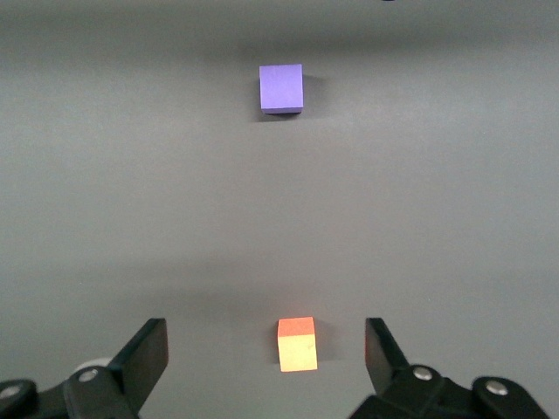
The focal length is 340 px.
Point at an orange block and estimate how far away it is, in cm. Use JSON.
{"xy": [297, 344], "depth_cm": 53.7}
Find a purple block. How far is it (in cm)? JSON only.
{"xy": [281, 86], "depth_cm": 48.8}
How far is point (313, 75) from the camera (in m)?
0.534
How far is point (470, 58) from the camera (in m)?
0.523
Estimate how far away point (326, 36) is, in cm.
52.5
